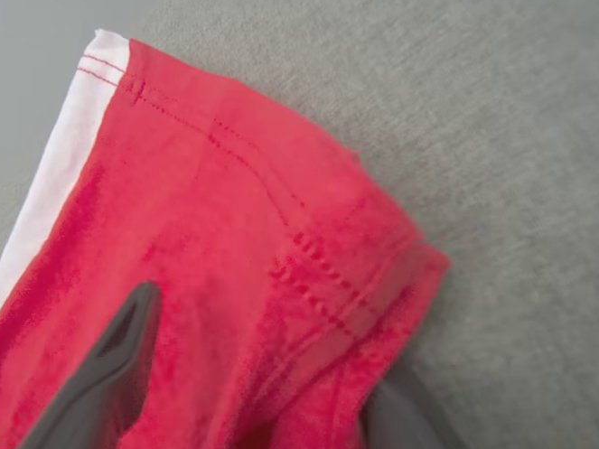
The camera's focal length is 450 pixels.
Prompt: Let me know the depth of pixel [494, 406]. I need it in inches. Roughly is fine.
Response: 3 inches

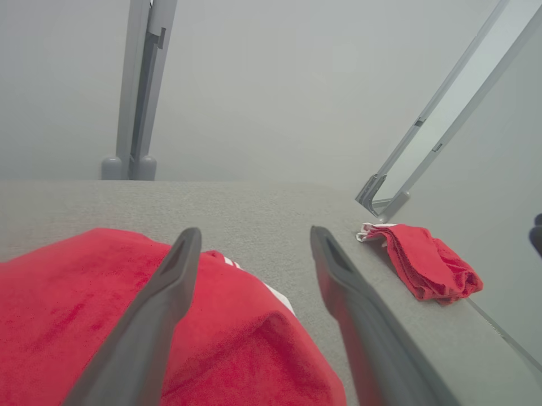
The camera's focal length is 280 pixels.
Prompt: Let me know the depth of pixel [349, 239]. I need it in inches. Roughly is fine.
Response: 17 inches

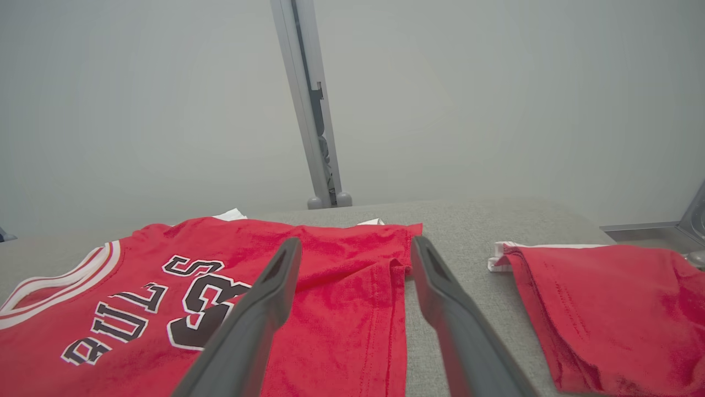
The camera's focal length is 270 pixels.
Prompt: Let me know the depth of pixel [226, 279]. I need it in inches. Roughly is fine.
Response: 10 inches

